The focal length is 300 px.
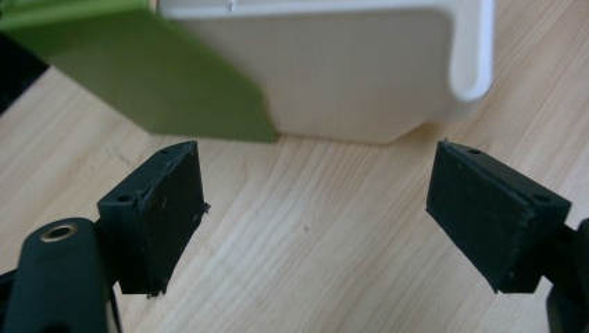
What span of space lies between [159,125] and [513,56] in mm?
263

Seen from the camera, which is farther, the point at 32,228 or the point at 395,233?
the point at 32,228

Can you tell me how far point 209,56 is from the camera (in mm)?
148

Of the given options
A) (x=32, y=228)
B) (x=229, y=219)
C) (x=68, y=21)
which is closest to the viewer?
(x=68, y=21)

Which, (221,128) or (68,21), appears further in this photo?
(221,128)

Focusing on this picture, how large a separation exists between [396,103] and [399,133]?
0.031m

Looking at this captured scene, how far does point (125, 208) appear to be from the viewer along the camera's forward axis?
6.6cm

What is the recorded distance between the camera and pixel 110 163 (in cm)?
27.6

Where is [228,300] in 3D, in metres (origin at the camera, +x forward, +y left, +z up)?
(0.192, 0.042, -0.085)

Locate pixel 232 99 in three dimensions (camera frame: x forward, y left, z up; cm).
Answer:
(18.1, 3.7, 4.1)

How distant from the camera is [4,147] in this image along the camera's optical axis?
340mm

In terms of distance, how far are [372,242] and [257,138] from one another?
11.0cm

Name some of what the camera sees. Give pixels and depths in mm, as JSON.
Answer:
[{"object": "green box wall", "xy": [152, 77], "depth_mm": 177}]

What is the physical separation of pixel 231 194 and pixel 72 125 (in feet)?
0.726

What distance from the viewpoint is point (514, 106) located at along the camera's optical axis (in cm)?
18.6

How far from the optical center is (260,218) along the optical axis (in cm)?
20.9

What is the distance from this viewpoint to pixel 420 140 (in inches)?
7.71

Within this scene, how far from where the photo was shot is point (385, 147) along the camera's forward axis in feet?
0.661
